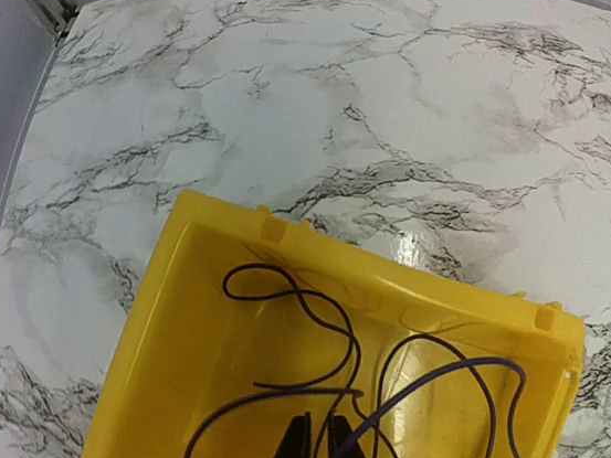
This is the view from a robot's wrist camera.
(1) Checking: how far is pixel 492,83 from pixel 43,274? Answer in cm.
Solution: about 31.5 cm
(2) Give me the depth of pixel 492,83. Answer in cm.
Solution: about 20.8 cm
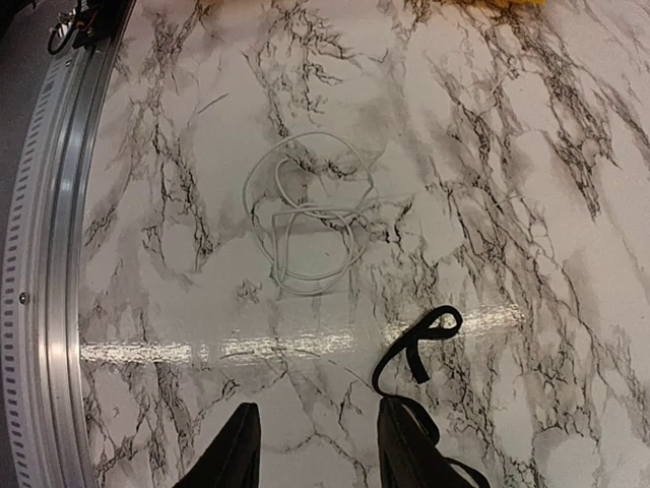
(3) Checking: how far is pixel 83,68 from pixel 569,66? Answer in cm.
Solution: about 48.8 cm
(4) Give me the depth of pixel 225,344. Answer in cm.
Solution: about 20.2 cm
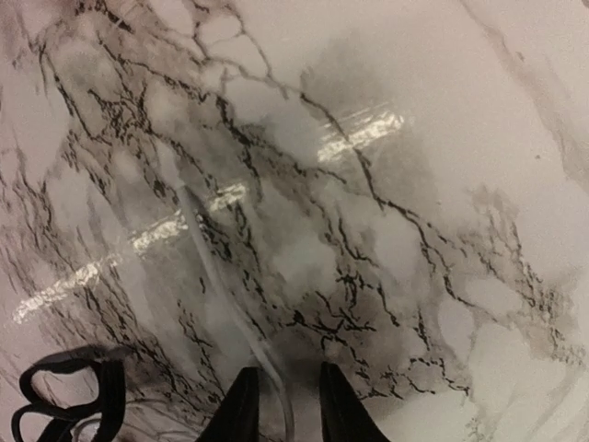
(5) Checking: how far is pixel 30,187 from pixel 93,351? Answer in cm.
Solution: about 6.1 cm
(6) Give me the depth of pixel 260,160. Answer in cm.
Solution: about 8.2 cm
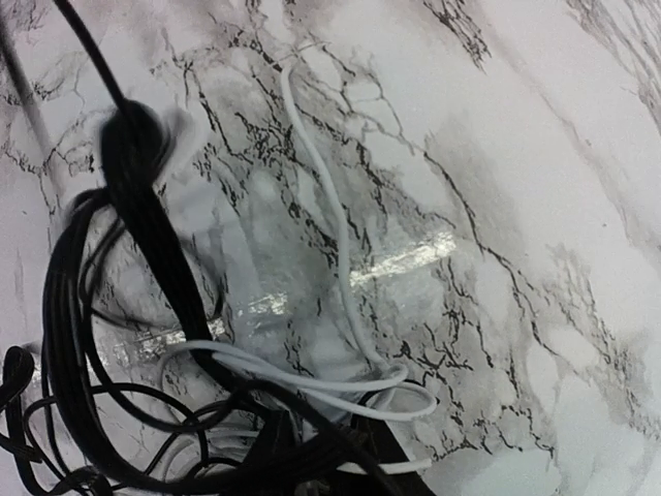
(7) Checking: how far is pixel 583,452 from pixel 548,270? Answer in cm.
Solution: about 7.9 cm
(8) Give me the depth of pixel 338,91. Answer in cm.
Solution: about 11.2 cm
